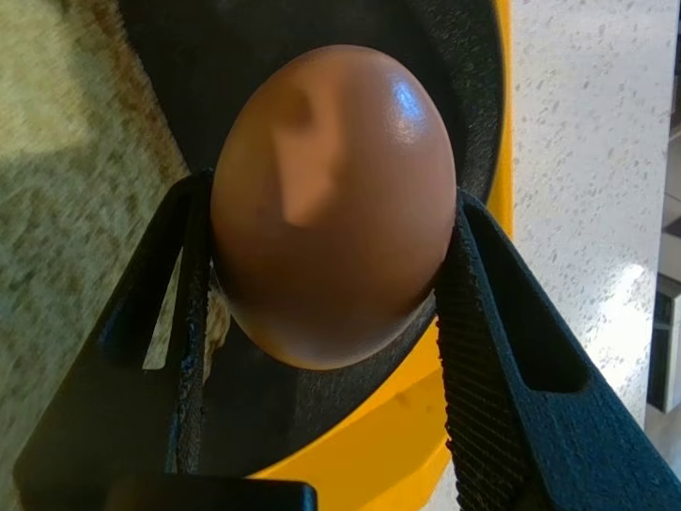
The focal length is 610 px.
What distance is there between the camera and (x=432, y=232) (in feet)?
0.319

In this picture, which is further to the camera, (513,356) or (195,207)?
(195,207)

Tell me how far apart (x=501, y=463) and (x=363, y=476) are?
203mm

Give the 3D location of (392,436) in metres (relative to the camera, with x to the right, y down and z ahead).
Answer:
(0.022, 0.081, 0.283)

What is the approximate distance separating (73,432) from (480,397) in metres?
0.053

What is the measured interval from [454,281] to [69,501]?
0.066 meters

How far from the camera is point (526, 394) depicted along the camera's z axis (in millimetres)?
77

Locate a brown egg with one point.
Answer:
(332, 202)

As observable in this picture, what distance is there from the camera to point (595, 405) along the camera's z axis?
7.8cm

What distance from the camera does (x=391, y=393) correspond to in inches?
11.47

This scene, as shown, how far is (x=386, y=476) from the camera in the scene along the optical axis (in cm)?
27.3

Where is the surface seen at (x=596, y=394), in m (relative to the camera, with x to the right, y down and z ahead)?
(0.031, 0.017, 0.079)

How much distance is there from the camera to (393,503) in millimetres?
273

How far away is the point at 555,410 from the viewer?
0.076 metres

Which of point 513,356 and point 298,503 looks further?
point 513,356

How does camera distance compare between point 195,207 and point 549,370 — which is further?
point 195,207

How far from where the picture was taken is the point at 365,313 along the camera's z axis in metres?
0.099
